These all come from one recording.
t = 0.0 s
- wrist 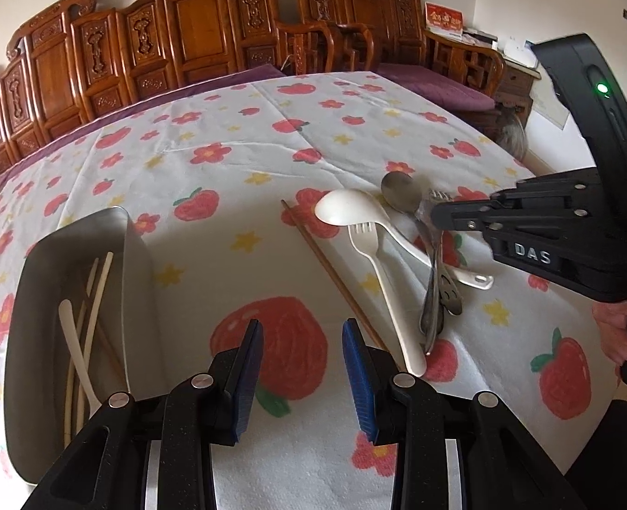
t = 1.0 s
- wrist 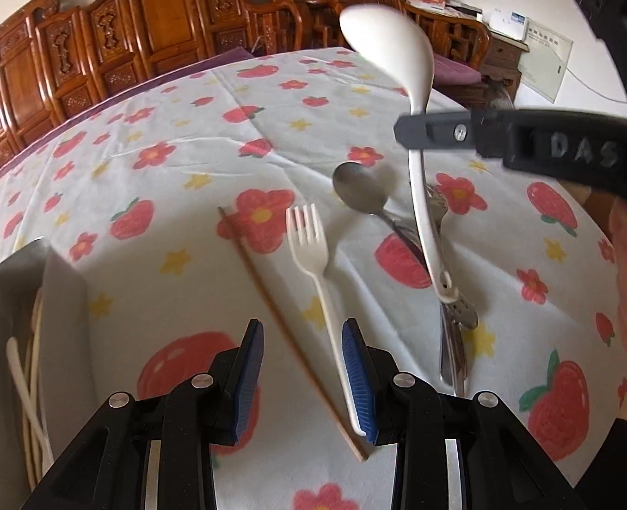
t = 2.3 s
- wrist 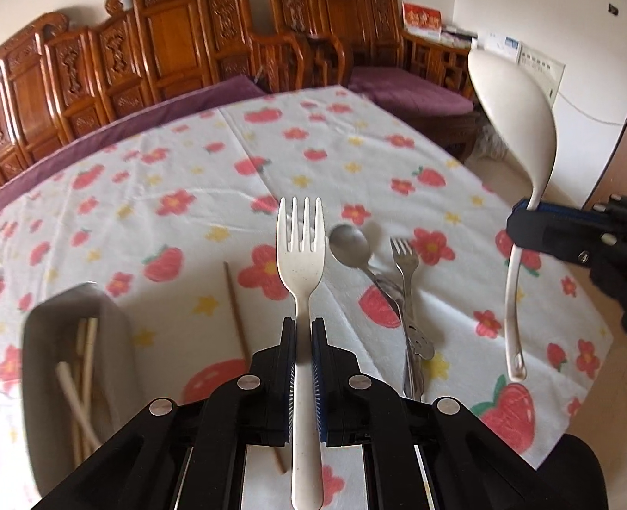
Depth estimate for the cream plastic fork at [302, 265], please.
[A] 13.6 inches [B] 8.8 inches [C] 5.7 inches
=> C
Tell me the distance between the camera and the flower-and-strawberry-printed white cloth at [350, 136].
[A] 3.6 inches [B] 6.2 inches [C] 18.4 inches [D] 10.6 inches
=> C
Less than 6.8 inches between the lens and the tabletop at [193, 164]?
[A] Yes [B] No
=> B
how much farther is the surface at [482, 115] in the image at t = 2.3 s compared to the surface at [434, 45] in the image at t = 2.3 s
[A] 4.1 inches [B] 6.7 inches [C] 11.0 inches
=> C
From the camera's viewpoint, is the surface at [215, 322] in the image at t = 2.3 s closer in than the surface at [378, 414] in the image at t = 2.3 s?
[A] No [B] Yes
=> A
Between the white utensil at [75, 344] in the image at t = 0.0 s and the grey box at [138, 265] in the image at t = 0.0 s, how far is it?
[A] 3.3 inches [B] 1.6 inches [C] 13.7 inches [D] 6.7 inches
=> A
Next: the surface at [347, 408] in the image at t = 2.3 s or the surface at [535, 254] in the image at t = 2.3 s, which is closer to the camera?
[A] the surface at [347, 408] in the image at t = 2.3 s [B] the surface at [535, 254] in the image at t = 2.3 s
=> A
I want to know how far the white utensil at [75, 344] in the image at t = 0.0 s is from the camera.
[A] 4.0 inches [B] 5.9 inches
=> B
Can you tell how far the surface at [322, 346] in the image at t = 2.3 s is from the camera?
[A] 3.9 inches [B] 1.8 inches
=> A
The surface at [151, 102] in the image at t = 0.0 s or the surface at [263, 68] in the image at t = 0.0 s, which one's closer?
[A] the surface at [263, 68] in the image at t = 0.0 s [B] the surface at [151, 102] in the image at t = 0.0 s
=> B
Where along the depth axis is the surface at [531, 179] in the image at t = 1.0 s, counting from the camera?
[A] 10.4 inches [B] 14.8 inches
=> A
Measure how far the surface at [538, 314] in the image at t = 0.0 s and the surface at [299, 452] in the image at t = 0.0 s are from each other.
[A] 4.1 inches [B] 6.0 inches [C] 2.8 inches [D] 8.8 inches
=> D
